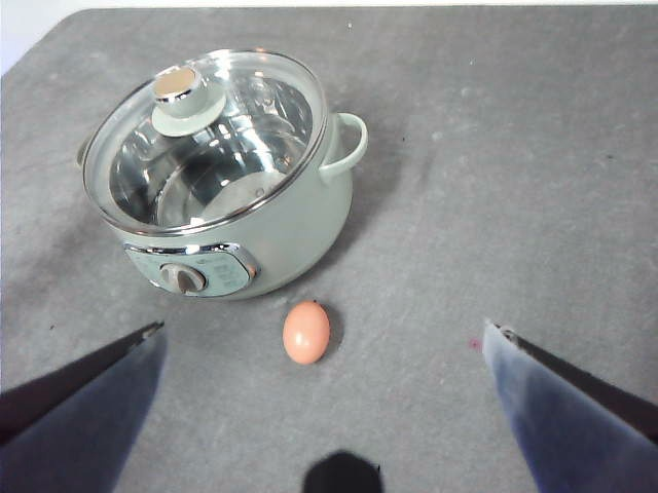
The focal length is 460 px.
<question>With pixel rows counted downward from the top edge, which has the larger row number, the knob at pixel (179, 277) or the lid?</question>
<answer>the knob</answer>
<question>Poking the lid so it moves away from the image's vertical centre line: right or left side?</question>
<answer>right</answer>
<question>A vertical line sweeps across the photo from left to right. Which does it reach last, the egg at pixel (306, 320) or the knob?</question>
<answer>the egg</answer>
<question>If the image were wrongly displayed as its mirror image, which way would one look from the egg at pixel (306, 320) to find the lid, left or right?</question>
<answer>right</answer>
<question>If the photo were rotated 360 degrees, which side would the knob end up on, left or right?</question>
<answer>left</answer>
